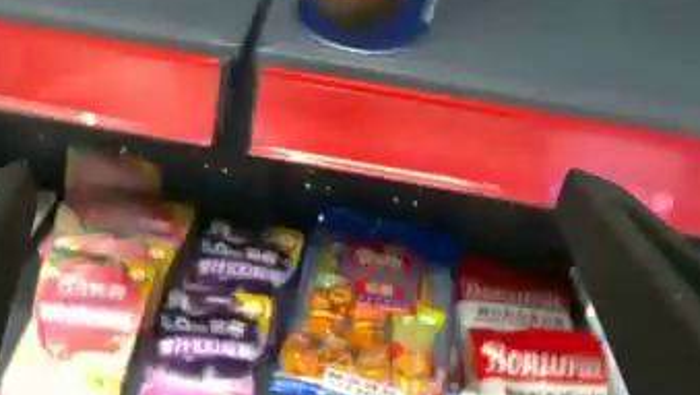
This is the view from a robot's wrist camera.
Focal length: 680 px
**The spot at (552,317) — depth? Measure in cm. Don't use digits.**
Seventy-one centimetres.

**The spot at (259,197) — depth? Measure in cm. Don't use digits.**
Seventy-five centimetres.

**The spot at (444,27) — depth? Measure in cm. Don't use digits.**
Thirty-four centimetres.

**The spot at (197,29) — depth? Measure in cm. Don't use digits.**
Thirty-one centimetres.

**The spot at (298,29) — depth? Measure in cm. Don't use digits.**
Thirty-two centimetres.

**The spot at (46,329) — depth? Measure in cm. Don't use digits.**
Sixty centimetres.

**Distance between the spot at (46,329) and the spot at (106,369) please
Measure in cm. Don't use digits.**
Seven centimetres.

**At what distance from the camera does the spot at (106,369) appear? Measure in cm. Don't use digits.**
Fifty-nine centimetres.

